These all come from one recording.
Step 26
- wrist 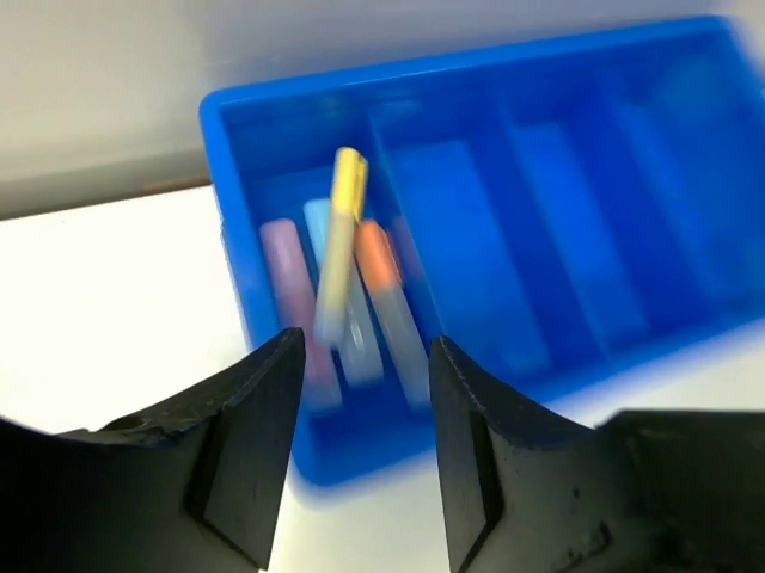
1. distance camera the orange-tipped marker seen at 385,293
That's 26.7 cm.
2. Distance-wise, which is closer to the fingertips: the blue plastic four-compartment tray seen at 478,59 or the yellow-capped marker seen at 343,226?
The closer one is the yellow-capped marker.
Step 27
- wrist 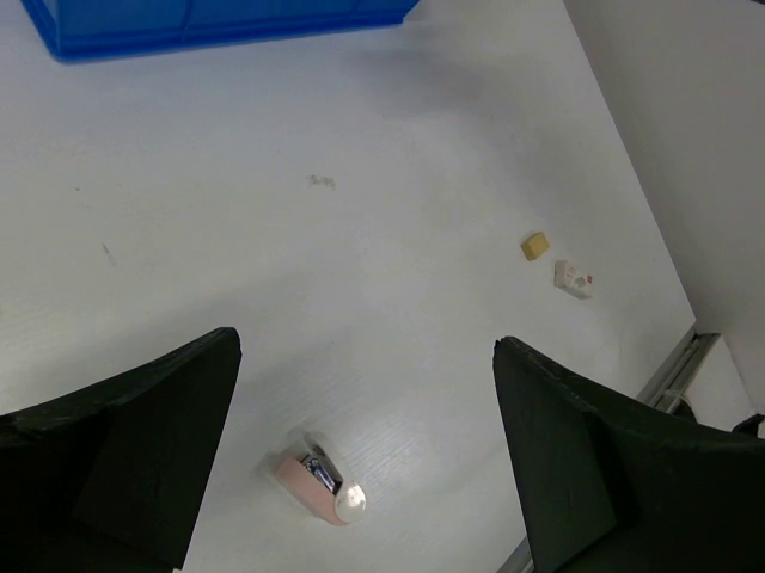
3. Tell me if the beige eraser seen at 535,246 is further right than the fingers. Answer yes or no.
yes
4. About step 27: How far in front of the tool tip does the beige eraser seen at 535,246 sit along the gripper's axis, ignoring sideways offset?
29.6 cm.
